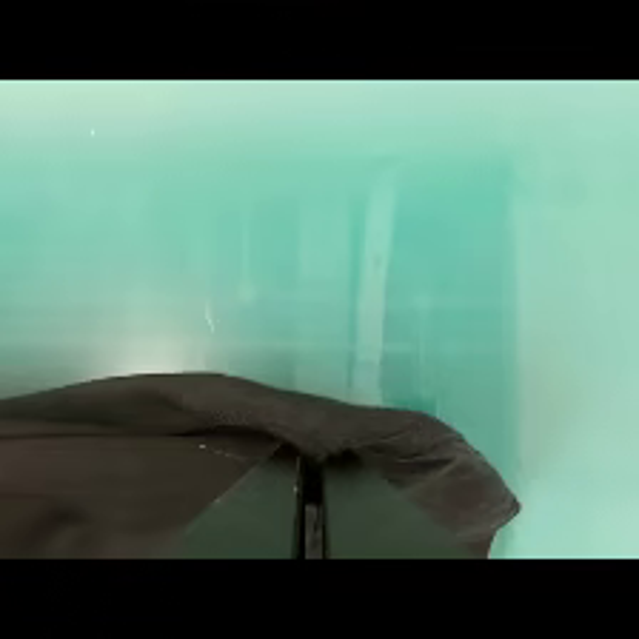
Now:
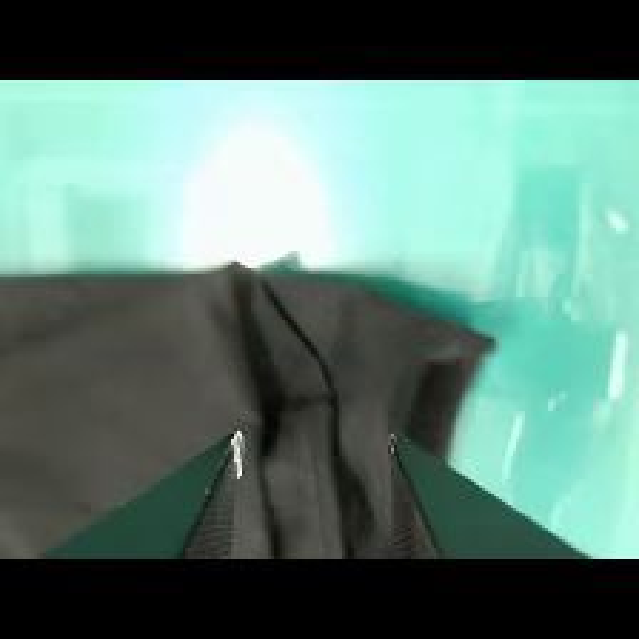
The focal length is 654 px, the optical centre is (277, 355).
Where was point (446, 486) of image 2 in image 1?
on the gripper
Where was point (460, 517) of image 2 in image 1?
on the gripper
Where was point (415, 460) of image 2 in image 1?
on the gripper
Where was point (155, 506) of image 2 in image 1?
on the gripper
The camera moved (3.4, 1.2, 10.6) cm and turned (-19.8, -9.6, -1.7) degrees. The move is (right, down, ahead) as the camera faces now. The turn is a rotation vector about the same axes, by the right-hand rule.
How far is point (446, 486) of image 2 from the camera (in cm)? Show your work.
Same point in image 1: it moves with the camera, so can't triangulate
Estimated depth ≈ 13.3 cm
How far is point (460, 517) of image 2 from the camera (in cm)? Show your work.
Same point in image 1: it moves with the camera, so can't triangulate
Estimated depth ≈ 11.8 cm
